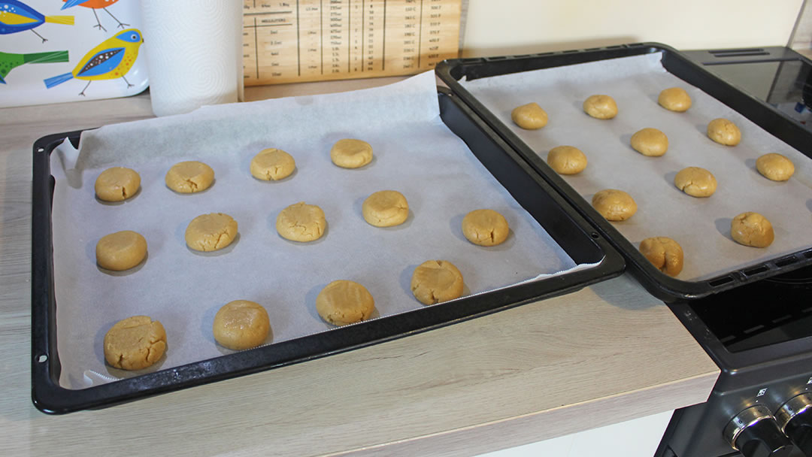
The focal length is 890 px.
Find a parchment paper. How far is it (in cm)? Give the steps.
Pixel: (258, 207)
Endpoints: (55, 255), (506, 191)
Span in pixels = sqrt((506 - 55)^2 + (255 - 191)^2) = 456 px
True span ≈ 40.2 cm
Depth = focal length * true span / span in pixels = 890 * 40.2 / 456 = 78.5 cm
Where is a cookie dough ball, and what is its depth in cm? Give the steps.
Pixel: (134, 343)
Endpoints: (104, 353), (165, 333)
Span in pixels = sqrt((165 - 104)^2 + (353 - 333)^2) = 64 px
True span ≈ 4.7 cm
Depth = focal length * true span / span in pixels = 890 * 4.7 / 64 = 65.4 cm
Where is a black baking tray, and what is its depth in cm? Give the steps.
Pixel: (324, 341)
Endpoints: (31, 341), (596, 231)
Span in pixels = sqrt((596 - 31)^2 + (341 - 231)^2) = 576 px
True span ≈ 42.7 cm
Depth = focal length * true span / span in pixels = 890 * 42.7 / 576 = 66.0 cm
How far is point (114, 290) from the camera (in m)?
0.71
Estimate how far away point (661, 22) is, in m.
1.13
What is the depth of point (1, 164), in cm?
81.0
